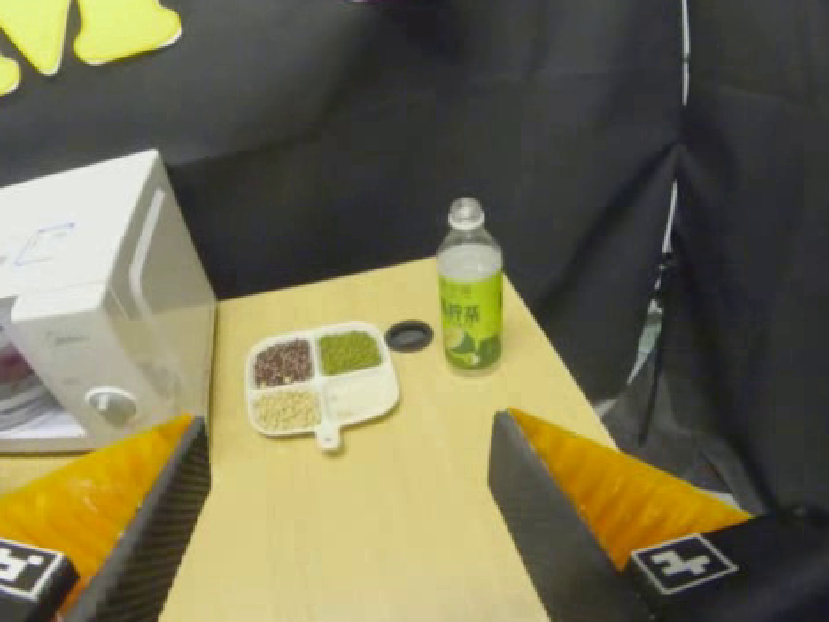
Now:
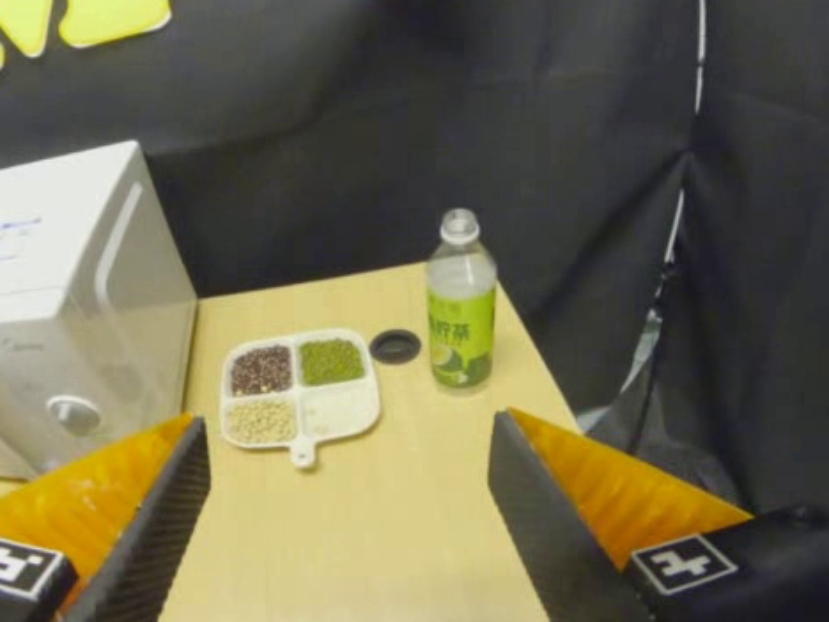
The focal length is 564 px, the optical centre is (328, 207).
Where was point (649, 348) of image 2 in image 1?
[652, 339]
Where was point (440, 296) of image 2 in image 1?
[451, 281]
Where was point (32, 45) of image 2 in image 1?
[48, 63]
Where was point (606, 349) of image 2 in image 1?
[611, 333]
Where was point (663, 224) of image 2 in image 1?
[658, 215]
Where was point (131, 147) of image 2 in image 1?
[152, 156]
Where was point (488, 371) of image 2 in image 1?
[498, 352]
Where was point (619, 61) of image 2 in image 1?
[607, 60]
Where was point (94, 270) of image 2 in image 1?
[128, 269]
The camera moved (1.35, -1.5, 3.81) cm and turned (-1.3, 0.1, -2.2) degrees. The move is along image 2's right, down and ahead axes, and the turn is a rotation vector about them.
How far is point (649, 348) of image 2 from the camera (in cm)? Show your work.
In image 1: (652, 339)
Lens distortion: too large to triangulate
Depth: about 107.7 cm
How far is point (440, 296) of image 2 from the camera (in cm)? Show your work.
In image 1: (451, 281)
Lens distortion: too large to triangulate
Depth: about 45.9 cm
